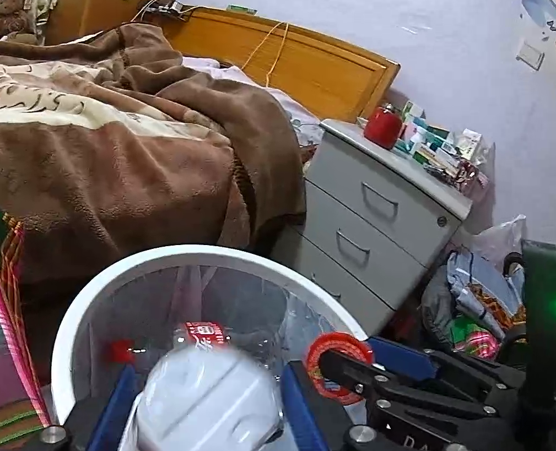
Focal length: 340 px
the surface at (192, 272) depth from viewpoint (cm): 28.0
the surface at (4, 155) depth from viewpoint (cm): 38.0
the surface at (0, 392) depth from viewpoint (cm): 11.7
